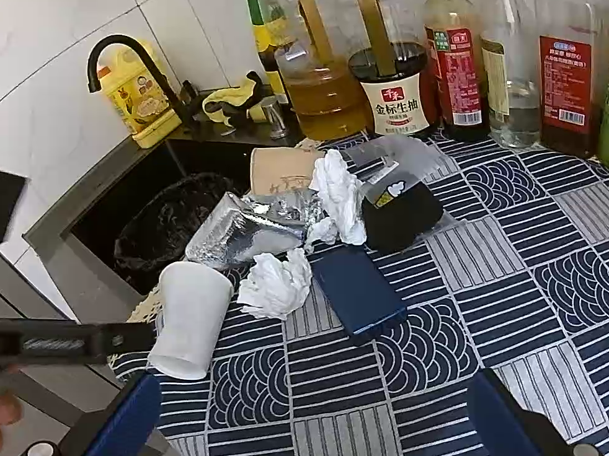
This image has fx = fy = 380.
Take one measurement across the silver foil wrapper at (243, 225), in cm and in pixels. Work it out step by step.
Physical span ≈ 12.9 cm
Edges: (190, 240), (318, 205)
Apparent span = √((318 − 190)² + (240 − 205)²) = 133 px
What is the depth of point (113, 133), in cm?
75.9
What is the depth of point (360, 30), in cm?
40.6
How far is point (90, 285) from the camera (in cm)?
49.8
